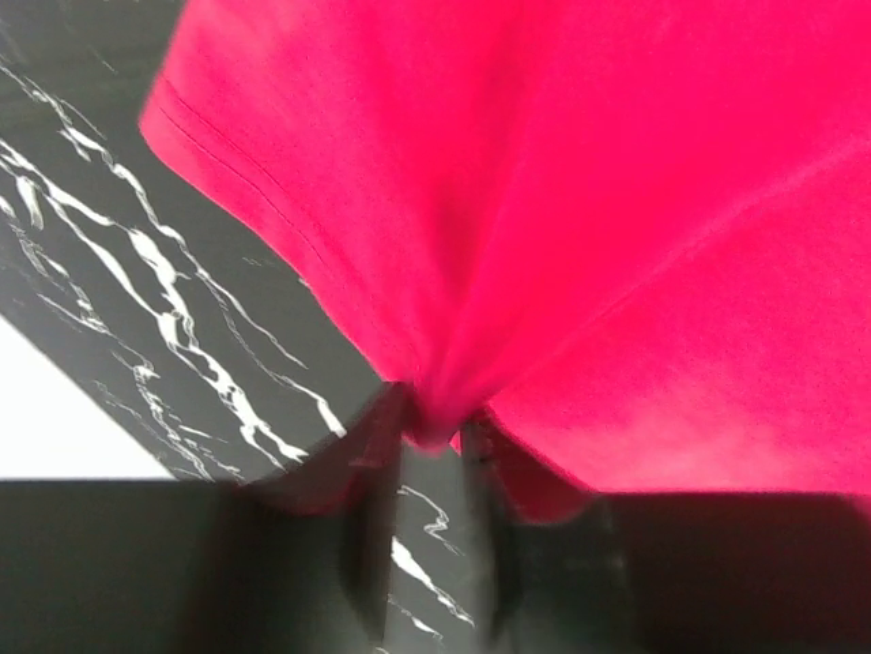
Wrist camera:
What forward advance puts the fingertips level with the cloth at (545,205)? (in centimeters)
Roughly 1.5 cm.
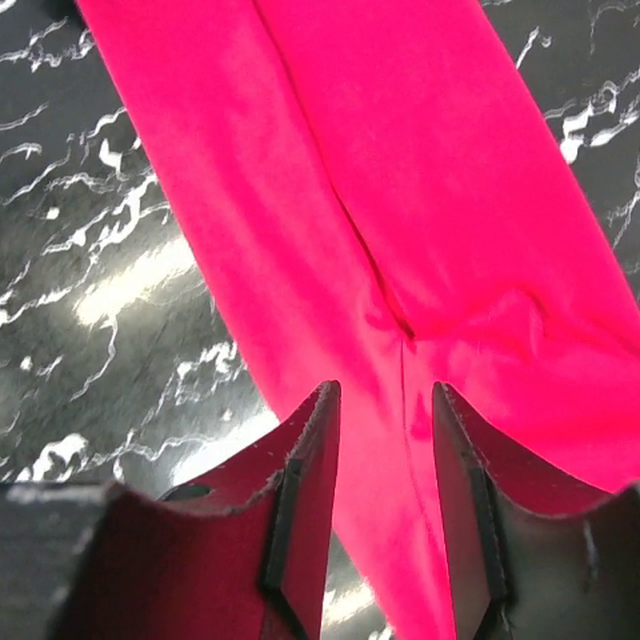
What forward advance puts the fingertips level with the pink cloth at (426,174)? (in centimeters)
Roughly 16.3 cm.
